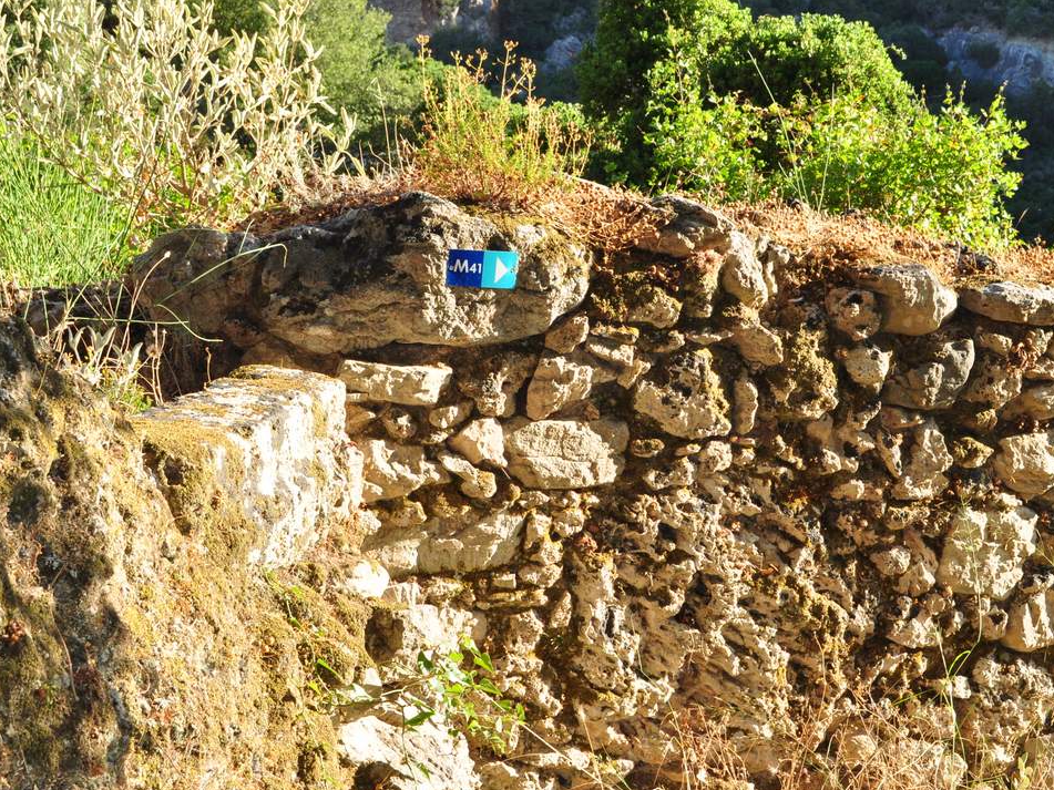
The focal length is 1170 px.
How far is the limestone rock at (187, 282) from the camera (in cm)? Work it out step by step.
Endpoints: (127, 281), (254, 281)
Physical span ≈ 35.2 cm
Span in the image = 254 − 127 = 127 px
Depth = focal length × physical span / span in the image = 1170 × 35.2 / 127 = 324.3 cm
